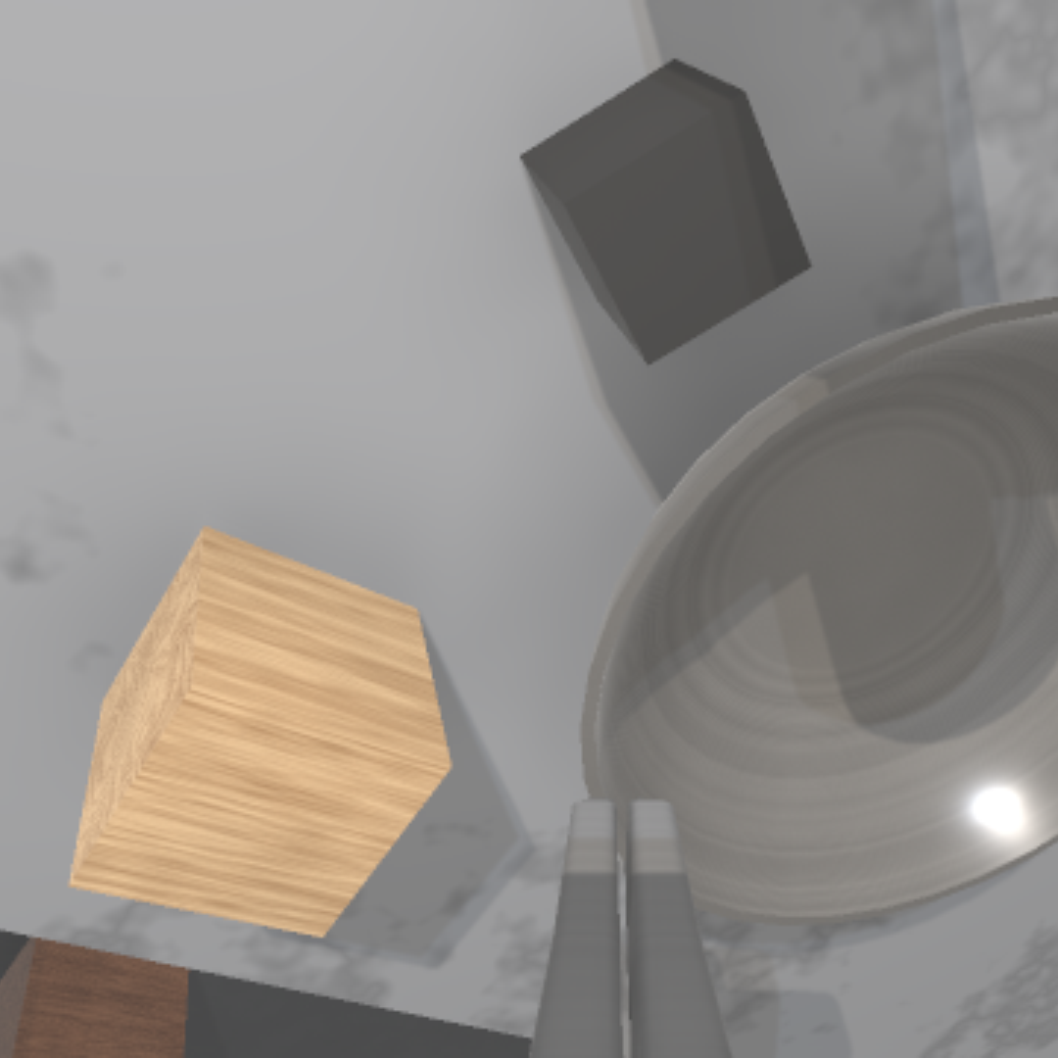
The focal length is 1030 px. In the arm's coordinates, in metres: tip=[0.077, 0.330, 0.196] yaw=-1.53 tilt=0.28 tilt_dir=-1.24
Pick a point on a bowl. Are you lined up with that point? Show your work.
Bowl: at (944, 603)
Where the gripper would land: (464, 419)
Offset right in the image ≈ 0.121 m
Offset up in the image ≈ -0.068 m
Image right, in the arm's axes = (cos(yaw), sin(yaw)) = (cos(-1.53), sin(-1.53)) = (0.041, -0.999)
Image up, in the arm's axes = (-sin(yaw), cos(yaw)) = (0.999, 0.041)
Move = offset right × image right + offset up × image up = 0.121 × (0.041, -0.999) + (-0.068) × (0.999, 0.041) = (-0.063, -0.124) m
Target = tip + move = (0.077, 0.330) + (-0.063, -0.124) = (0.014, 0.206) m
Length of the move = √((-0.063)² + (-0.124)²) = 0.139 m
Lined up (within 0.02 m)? 0.139 ≥ 0.02, so no
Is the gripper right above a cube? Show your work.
Cube: at (260, 745)
Where the gripper would land: (464, 419)
Offset right in the image ≈ -0.046 m
Offset up in the image ≈ -0.032 m
Image right, in the arm's axes = (cos(yaw), sin(yaw)) = (cos(-1.53), sin(-1.53)) = (0.041, -0.999)
Image up, in the arm's axes = (-sin(yaw), cos(yaw)) = (0.999, 0.041)
Move = offset right × image right + offset up × image up = -0.046 × (0.041, -0.999) + (-0.032) × (0.999, 0.041) = (-0.034, 0.045) m
Target = tip + move = (0.077, 0.330) + (-0.034, 0.045) = (0.043, 0.375) m
Length of the move = √((-0.034)² + 0.045²) = 0.056 m
Lined up (within 0.02 m)? 0.056 ≥ 0.02, so no
